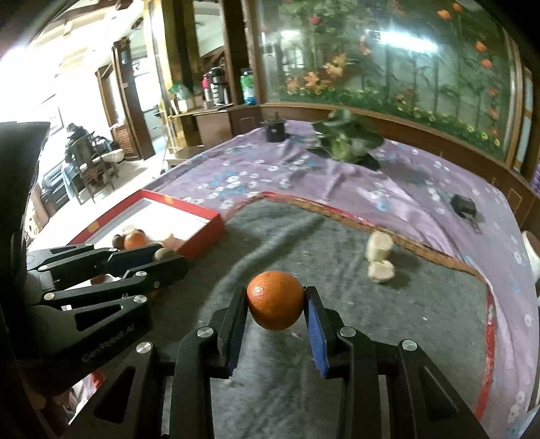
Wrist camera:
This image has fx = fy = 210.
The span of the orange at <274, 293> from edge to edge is 3.0 cm.
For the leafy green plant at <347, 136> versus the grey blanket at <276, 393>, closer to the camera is the grey blanket.
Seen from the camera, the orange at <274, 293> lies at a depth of 10.5 cm.
